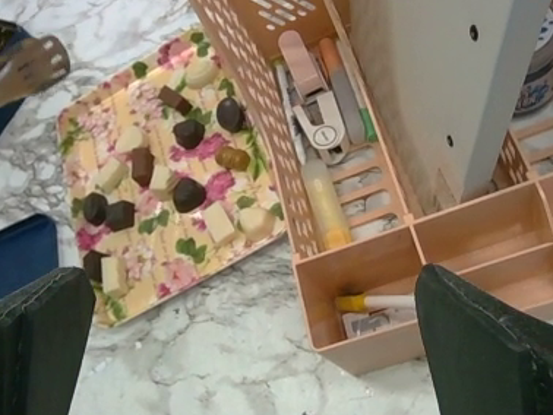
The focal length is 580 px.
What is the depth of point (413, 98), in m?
0.405
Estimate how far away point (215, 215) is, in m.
0.517
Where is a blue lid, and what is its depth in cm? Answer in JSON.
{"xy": [10, 259], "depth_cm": 62.2}
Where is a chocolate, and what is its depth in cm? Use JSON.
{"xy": [189, 195], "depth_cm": 54.0}
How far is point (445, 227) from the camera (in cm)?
37.9
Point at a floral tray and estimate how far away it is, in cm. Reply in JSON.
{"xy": [167, 252], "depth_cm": 54.0}
